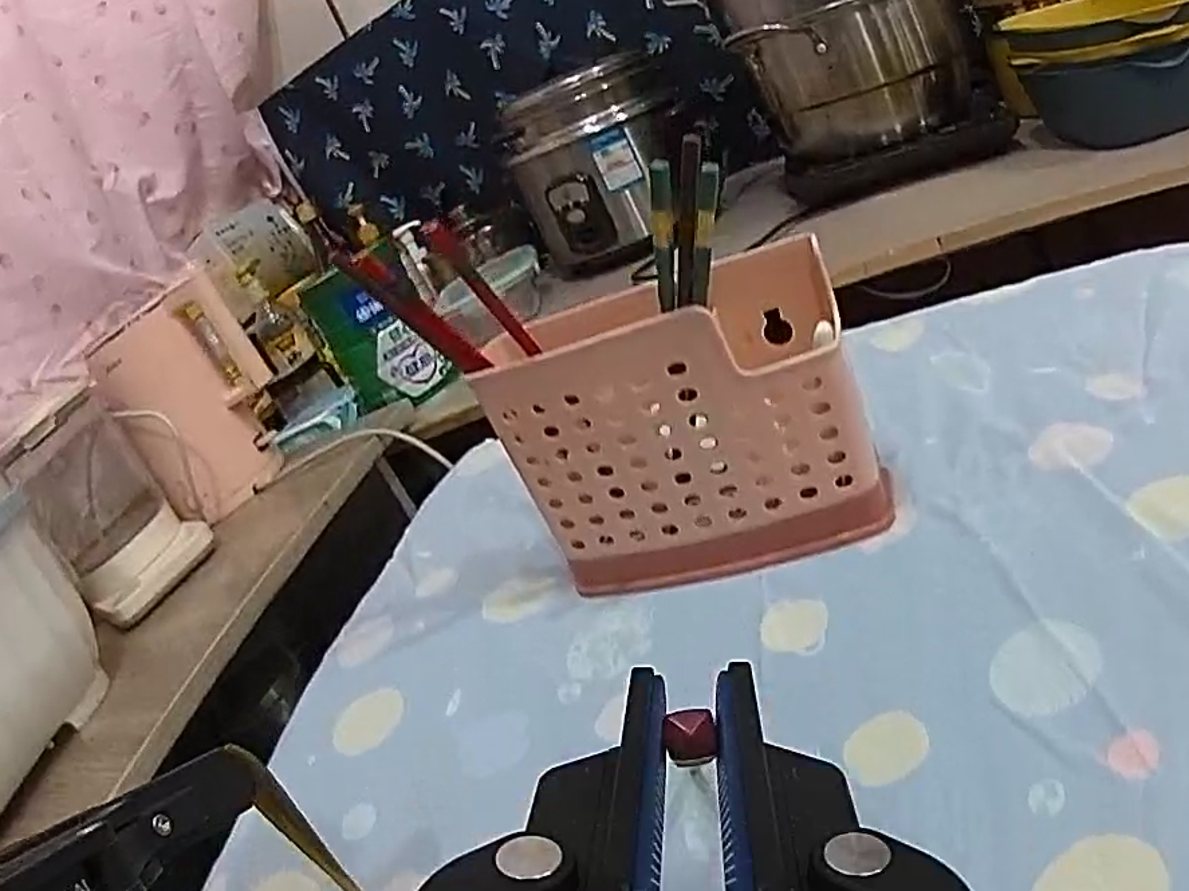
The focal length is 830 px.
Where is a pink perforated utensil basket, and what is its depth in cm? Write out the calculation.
Position in the image: (691, 444)
Edges: (523, 481), (855, 379)
Apparent size = √((855 − 523)² + (481 − 379)²) = 347 px
Actual size ≈ 18.1 cm
Depth = focal length × actual size ÷ apparent size = 830 × 18.1 ÷ 347 = 43.3 cm
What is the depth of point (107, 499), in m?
0.801
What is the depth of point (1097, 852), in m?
0.227
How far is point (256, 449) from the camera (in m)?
0.827
